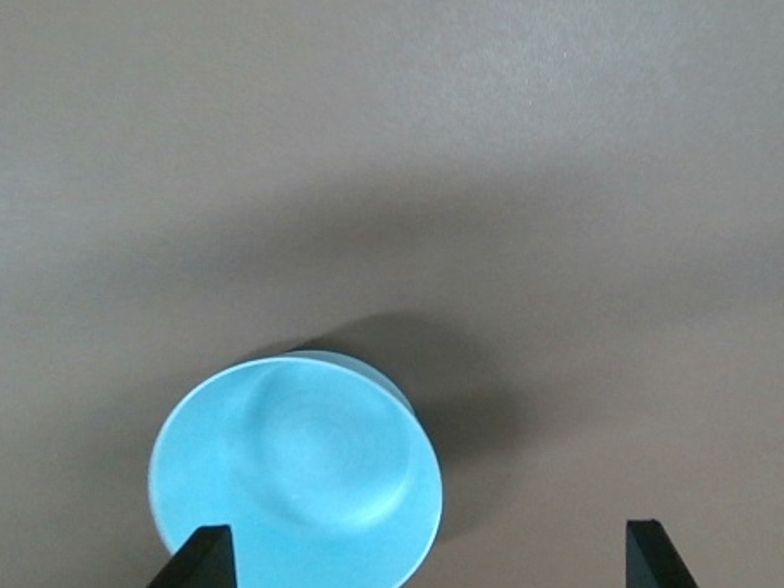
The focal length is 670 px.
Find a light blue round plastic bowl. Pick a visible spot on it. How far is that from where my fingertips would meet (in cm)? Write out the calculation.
Where the fingertips would meet: pixel (431, 537), depth ≈ 16.4 cm
Light blue round plastic bowl: pixel (301, 451), depth ≈ 32.1 cm
Forward = object depth − fingertip depth = 32.1 − 16.4 = 15.7 cm
Right of the fingertips ≈ -7.3 cm
Down from the fingertips ≈ 1.6 cm
Total distance = √(forward² + right² + down²) = √(15.7² + (-7.3)² + 1.6²) = 17.4 cm
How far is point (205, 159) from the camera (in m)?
0.29
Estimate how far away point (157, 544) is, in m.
0.33
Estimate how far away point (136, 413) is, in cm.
31.7
